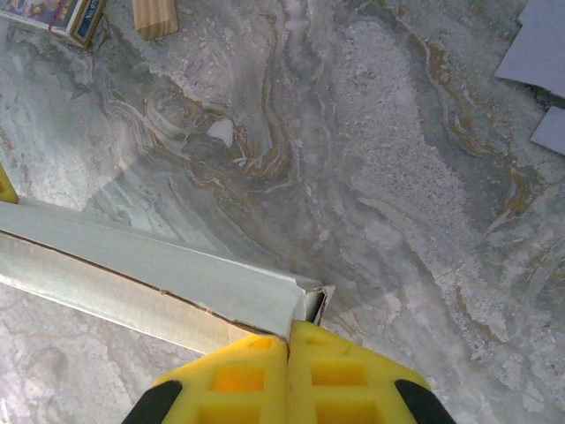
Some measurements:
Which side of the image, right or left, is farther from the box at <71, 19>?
Right
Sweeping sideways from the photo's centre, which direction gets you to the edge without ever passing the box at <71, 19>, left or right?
Right
